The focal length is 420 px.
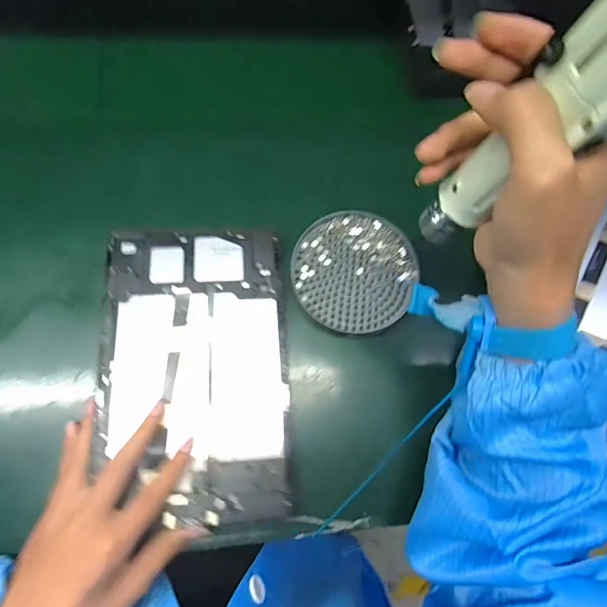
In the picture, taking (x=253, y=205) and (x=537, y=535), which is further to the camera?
(x=253, y=205)

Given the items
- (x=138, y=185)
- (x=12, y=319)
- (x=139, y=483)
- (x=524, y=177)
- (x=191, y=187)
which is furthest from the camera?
(x=191, y=187)

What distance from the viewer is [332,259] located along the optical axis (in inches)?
15.52

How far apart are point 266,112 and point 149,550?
45.1cm

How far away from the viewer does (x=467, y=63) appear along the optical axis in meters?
0.216

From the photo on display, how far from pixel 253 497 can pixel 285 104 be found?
1.401ft

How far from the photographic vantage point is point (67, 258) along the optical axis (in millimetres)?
382

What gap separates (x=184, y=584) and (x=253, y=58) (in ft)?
1.779

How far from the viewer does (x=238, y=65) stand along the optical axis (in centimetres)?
47.0

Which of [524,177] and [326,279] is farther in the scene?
[326,279]

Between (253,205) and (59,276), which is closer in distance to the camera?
(59,276)

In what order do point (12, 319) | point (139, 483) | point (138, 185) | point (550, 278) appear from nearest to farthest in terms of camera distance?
point (550, 278) < point (139, 483) < point (12, 319) < point (138, 185)

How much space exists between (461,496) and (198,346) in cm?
22.6

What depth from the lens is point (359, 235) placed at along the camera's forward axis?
0.399 metres

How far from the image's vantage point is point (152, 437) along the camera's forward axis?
1.077 feet

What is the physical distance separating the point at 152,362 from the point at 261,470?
125 mm

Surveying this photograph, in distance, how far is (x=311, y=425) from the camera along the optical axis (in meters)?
0.354

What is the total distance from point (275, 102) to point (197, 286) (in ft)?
0.867

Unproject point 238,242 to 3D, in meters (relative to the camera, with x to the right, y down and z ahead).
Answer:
(-0.060, -0.056, 0.389)

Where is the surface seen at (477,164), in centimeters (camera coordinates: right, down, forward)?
(9.3, -7.4, 22.5)

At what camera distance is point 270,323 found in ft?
1.206

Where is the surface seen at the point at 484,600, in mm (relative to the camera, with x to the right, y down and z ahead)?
(123, 203, 288)

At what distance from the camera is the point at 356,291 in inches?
15.28
